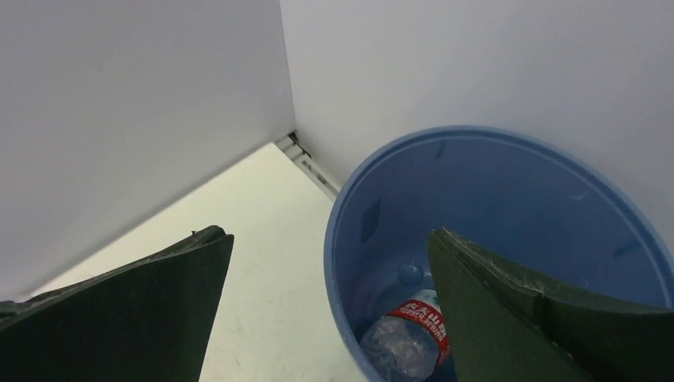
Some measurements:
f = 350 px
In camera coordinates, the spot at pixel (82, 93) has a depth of 38.5 cm.
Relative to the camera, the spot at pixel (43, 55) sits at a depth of 33.9 cm.
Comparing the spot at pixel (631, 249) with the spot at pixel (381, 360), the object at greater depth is the spot at pixel (381, 360).
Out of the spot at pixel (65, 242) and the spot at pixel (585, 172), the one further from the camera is the spot at pixel (65, 242).
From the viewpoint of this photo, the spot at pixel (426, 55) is 33.9 cm away.
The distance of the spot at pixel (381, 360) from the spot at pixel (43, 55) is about 44.3 cm.
